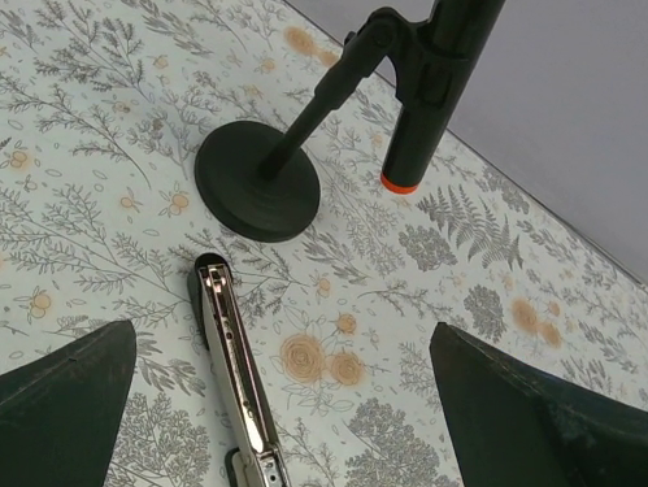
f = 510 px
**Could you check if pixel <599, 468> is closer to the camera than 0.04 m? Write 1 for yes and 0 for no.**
0

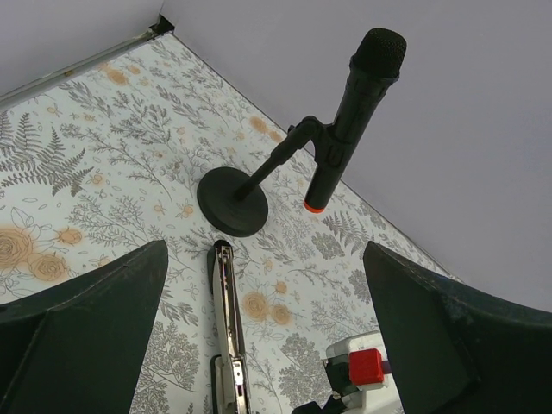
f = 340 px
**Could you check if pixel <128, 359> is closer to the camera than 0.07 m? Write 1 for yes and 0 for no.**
0

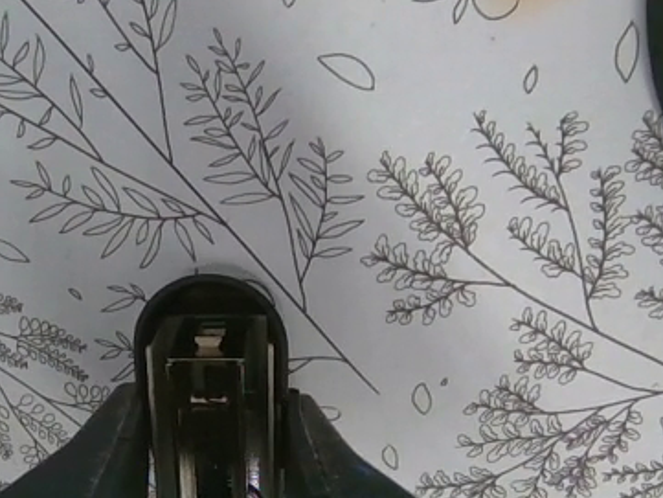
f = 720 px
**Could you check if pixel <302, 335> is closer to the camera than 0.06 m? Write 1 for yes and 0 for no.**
0

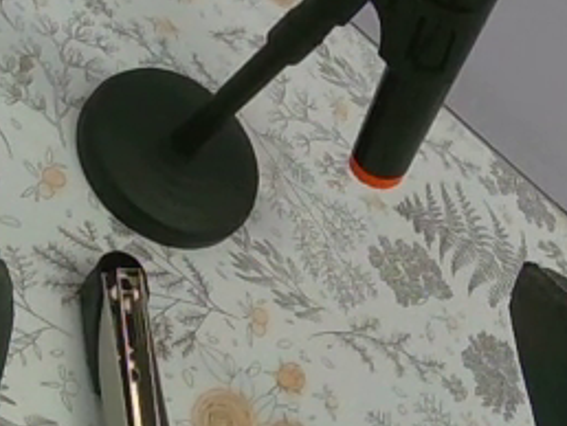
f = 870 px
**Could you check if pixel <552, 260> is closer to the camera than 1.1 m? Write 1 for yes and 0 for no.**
1

